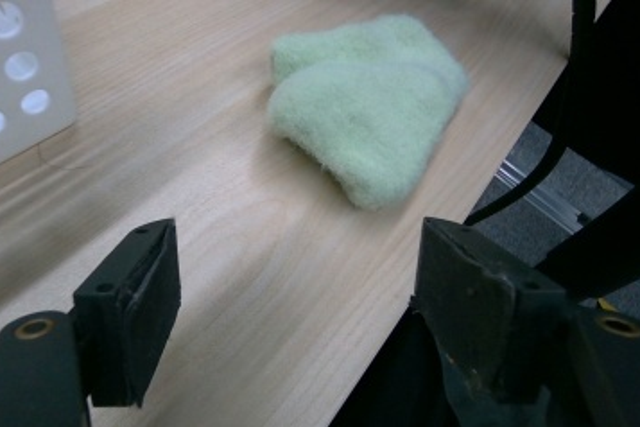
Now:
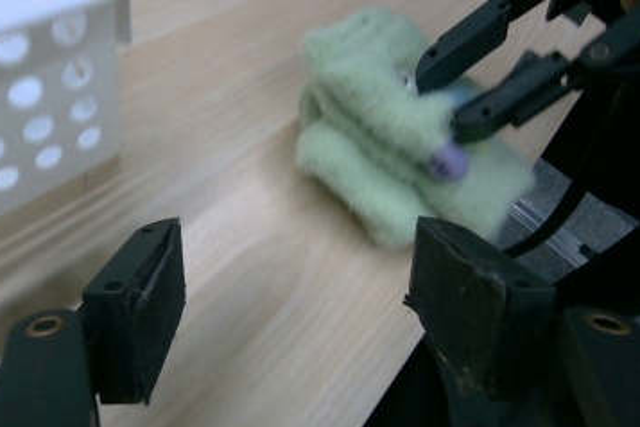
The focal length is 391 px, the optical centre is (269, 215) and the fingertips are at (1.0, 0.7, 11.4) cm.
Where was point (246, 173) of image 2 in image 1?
[216, 139]
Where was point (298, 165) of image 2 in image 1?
[269, 126]
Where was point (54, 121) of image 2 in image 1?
out of view
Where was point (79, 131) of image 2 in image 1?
[22, 95]
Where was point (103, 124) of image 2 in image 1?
[50, 88]
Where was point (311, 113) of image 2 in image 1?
[283, 70]
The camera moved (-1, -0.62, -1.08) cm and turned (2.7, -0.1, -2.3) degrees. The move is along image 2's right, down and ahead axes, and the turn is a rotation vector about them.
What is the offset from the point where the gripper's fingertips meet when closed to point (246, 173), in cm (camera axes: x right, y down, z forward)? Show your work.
Match in image 1: (216, 139)
Lens distortion: small
With the camera's turn undone = (216, 139) rotated by (-2.7, 0.1, 2.3) degrees = (220, 156)
Disparity in x = 220 - 246 = -26 px
Pixels from centre = 220 - 269 = -49 px
Depth = (focal length * move right - pixels from centre * move ahead) / disparity = (391 * (-1) - (-49) * (-1.08)) / (-26) = (-391 - 52.92) / (-26) = -443.92 / (-26) = 17.1 cm
Right of the camera = (x - centre x) * depth / focal length = (246 - 269) * 17.1 / 391 = -1.0 cm
Down from the camera = (y - centre y) * depth / focal length = (173 - 215) * 17.1 / 391 = -1.8 cm
Offset = (right, down, depth) - fingertips = (-1.0, -1.8, 17.1) - (1.0, 0.7, 11.4) = (-2.0, -2.5, 5.7) cm
Between the fingers? no
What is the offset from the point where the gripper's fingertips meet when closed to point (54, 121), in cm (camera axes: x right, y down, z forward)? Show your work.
Match in image 1: out of view, so can't triangulate
Estimated depth ≈ 11.9 cm
Right of the camera = (x - centre x) * depth / focal length = (54 - 269) * 11.9 / 391 = -6.5 cm
Down from the camera = (y - centre y) * depth / focal length = (121 - 215) * 11.9 / 391 = -2.9 cm
Offset = (right, down, depth) - fingertips = (-6.5, -2.9, 11.9) - (1.0, 0.7, 11.4) = (-7.5, -3.6, 0.5) cm
Between the fingers? no
